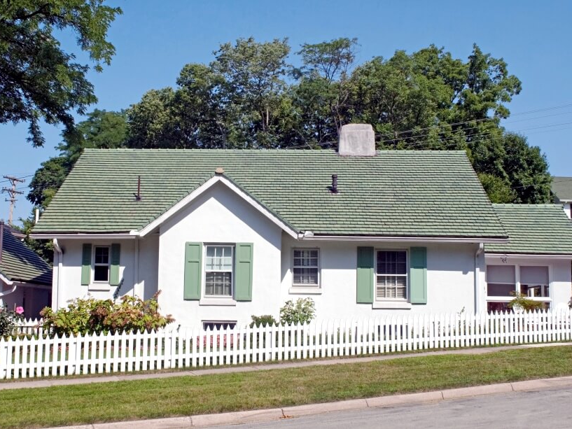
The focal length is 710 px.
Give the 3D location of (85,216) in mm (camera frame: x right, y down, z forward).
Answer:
(-6117, 64, 21609)

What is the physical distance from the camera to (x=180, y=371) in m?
14.9

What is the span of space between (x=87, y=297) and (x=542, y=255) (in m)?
14.1

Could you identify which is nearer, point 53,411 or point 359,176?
point 53,411

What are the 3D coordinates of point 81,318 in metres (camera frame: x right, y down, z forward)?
(-4.98, 2.54, 17.23)

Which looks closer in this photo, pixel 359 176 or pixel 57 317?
pixel 57 317

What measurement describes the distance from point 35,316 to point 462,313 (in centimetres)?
1512

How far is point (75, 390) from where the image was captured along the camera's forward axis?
12603 mm

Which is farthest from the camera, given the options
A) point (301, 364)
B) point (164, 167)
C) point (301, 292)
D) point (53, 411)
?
point (164, 167)

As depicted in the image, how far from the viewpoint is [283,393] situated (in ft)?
39.4

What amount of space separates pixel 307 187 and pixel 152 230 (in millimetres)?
5547

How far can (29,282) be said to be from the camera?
23.7 meters

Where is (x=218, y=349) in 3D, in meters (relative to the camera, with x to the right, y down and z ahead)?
(-1.57, 3.12, 16.35)

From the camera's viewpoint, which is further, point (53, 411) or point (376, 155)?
point (376, 155)

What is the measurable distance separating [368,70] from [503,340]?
31.7 meters

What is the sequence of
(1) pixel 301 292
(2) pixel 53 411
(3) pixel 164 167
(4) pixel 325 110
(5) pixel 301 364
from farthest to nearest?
(4) pixel 325 110, (3) pixel 164 167, (1) pixel 301 292, (5) pixel 301 364, (2) pixel 53 411

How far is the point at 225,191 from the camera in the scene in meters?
20.1

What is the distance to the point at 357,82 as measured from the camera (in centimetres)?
4733

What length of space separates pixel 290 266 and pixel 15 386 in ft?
30.9

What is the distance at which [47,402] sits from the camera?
38.1ft

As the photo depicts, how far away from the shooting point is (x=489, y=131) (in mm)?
47779

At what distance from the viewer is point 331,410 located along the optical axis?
37.1 ft

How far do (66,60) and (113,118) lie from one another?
4060 centimetres
